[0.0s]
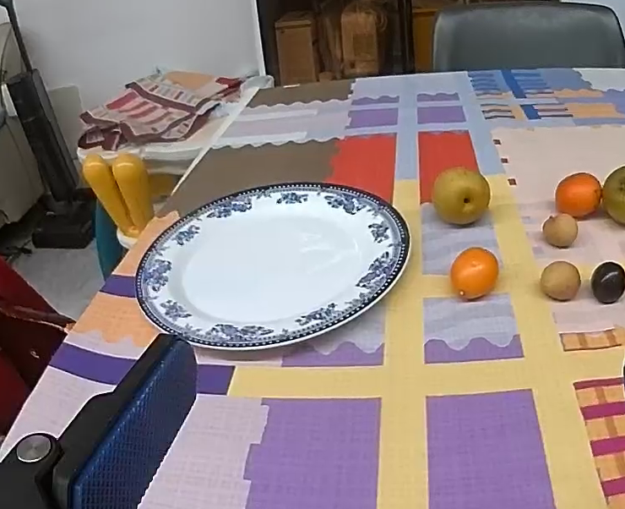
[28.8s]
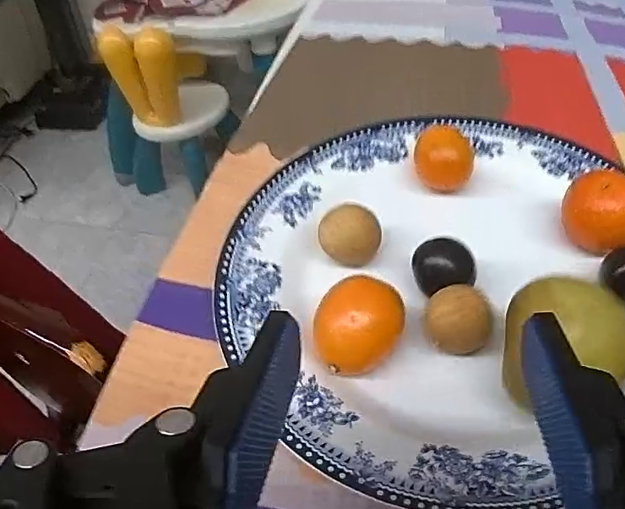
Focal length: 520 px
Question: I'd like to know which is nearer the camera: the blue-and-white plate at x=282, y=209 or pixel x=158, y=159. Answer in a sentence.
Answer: Between the blue-and-white plate at x=282, y=209 and pixel x=158, y=159, the one more in the foreground is the blue-and-white plate at x=282, y=209.

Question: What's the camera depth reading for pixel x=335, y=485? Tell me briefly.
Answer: Pixel x=335, y=485 lies at roughly 16.8 centimeters from the camera.

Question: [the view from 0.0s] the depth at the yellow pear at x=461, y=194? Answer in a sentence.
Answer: Seen from the camera, the yellow pear at x=461, y=194 lies at a depth of 40.1 centimeters.

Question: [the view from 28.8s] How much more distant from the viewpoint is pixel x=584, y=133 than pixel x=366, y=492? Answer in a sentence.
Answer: Relative to the camera, pixel x=584, y=133 is deeper than pixel x=366, y=492 by 14.1 centimeters.

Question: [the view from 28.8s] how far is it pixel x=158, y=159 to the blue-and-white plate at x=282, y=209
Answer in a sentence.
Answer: Pixel x=158, y=159 and the blue-and-white plate at x=282, y=209 sit about 123.7 centimeters from each other.

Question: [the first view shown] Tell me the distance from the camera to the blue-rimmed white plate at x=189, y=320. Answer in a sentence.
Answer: The image puts the blue-rimmed white plate at x=189, y=320 at a depth of 36.0 centimeters.

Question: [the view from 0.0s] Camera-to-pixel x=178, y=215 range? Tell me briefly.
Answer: Along the camera's viewing axis, pixel x=178, y=215 is 50.8 centimeters out.

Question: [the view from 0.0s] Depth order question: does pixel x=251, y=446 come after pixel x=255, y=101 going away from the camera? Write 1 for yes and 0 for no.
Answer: 0

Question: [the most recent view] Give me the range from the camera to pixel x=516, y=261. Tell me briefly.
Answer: The image puts pixel x=516, y=261 at a depth of 22.3 centimeters.

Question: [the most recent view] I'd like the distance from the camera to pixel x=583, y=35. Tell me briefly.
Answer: The depth at pixel x=583, y=35 is 39.6 centimeters.

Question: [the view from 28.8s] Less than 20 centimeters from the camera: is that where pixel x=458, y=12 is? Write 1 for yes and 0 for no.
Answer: 0

